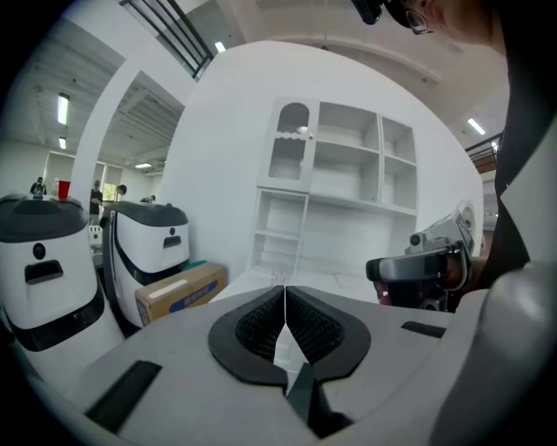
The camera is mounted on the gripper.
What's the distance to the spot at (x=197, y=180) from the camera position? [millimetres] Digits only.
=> 1078
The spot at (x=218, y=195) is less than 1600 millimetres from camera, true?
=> Yes
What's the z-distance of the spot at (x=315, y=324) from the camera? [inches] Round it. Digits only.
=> 3
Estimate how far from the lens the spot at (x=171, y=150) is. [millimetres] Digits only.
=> 1155
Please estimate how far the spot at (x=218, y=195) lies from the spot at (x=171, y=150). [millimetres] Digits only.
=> 990
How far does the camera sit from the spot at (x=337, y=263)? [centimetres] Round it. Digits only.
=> 89
